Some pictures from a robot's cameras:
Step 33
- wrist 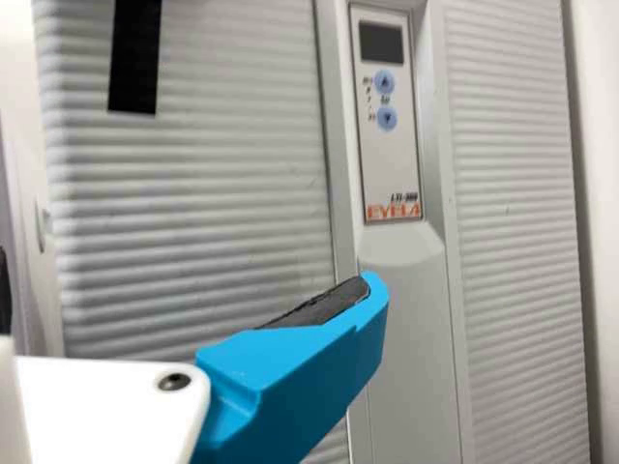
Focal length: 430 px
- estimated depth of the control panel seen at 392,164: 211mm
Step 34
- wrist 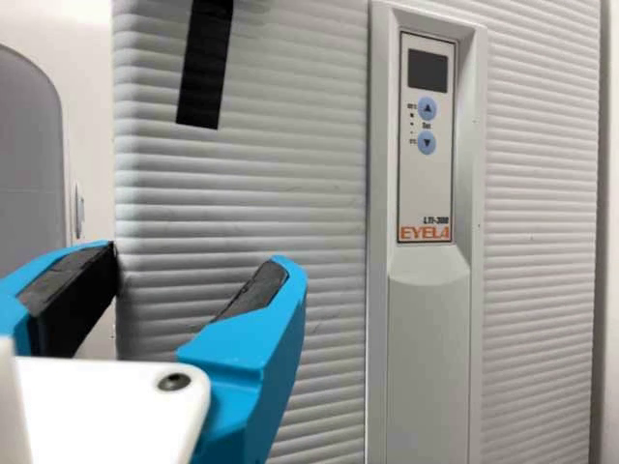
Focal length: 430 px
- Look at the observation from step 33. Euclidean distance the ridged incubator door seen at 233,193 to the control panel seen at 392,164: 79mm
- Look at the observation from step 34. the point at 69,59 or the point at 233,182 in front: The point at 233,182
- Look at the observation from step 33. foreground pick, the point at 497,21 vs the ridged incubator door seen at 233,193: The ridged incubator door seen at 233,193
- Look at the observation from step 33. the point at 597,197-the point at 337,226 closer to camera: The point at 337,226
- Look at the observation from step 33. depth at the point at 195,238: 174mm
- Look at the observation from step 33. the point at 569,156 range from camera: 243mm
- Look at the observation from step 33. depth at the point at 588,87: 244mm
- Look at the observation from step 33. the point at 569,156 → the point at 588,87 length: 40mm
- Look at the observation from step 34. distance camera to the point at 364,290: 210mm
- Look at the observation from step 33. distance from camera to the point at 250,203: 183mm
